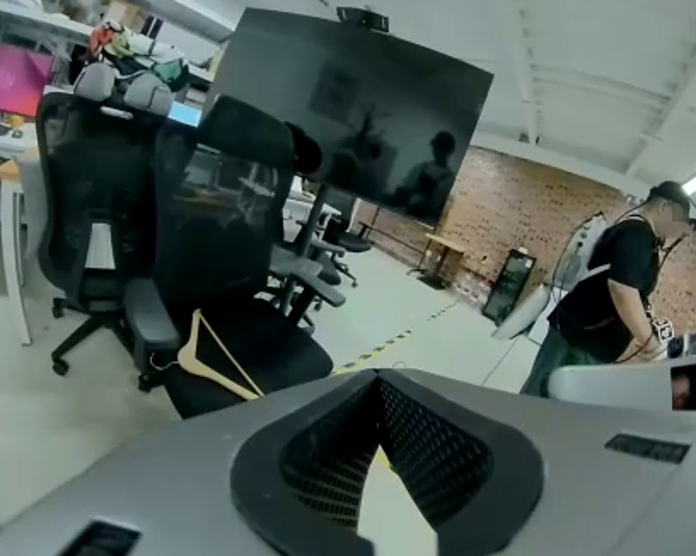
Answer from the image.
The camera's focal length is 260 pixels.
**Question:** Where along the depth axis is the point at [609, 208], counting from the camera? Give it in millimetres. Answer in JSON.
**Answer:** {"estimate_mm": 2579}

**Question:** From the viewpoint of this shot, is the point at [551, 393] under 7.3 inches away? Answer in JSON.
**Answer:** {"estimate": true}

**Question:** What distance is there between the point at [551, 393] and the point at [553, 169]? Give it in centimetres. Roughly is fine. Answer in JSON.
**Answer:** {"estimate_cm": 469}

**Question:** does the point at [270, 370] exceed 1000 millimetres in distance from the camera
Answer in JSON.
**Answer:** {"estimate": false}

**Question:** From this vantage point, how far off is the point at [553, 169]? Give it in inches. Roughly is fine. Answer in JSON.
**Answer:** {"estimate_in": 122}

